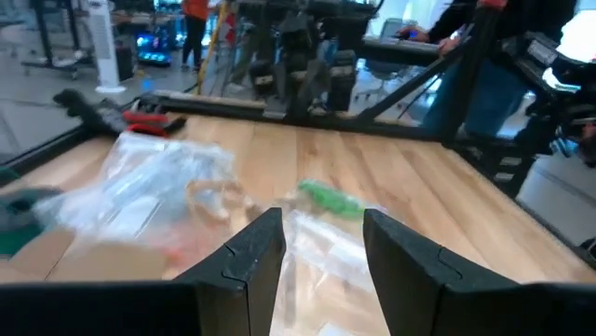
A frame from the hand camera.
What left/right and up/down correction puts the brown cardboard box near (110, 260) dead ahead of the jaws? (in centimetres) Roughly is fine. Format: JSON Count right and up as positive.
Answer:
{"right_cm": -16, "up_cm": -9}
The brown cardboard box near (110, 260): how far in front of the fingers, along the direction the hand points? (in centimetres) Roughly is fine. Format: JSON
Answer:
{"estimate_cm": 9}
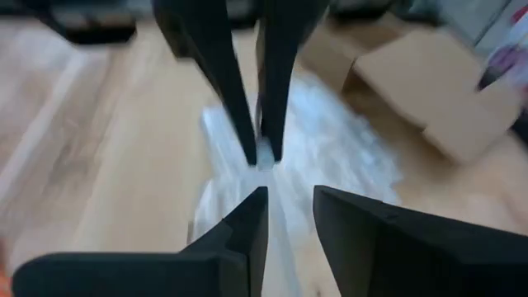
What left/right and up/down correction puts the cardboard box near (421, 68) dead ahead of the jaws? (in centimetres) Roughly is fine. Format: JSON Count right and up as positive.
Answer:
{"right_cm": 16, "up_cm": 4}
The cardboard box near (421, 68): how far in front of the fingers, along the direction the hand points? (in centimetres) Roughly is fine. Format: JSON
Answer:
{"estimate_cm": 21}
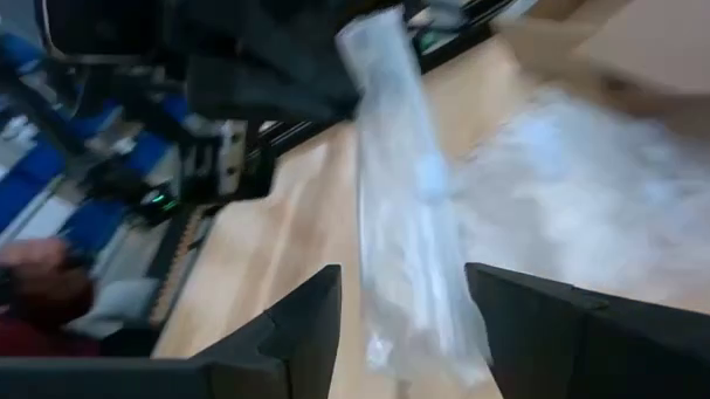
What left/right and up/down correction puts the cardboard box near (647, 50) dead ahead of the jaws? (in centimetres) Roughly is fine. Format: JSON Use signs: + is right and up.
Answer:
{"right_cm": 14, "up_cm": 7}
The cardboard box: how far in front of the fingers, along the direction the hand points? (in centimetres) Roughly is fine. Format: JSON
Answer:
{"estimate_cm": 13}
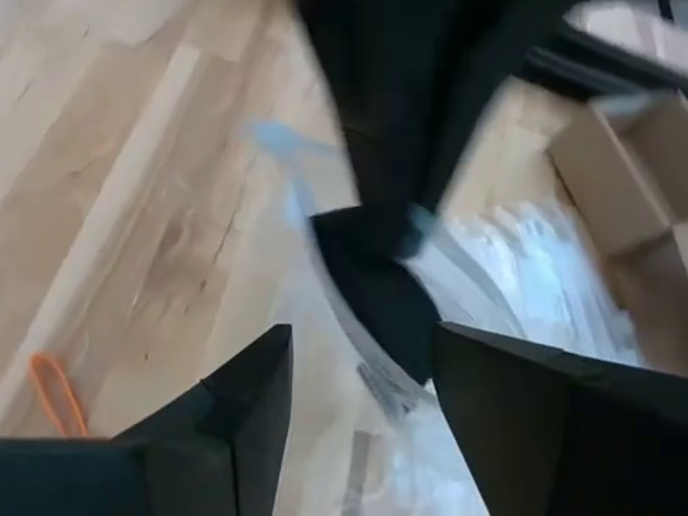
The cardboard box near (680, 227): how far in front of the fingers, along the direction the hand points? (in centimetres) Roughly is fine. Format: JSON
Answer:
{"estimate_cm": 20}
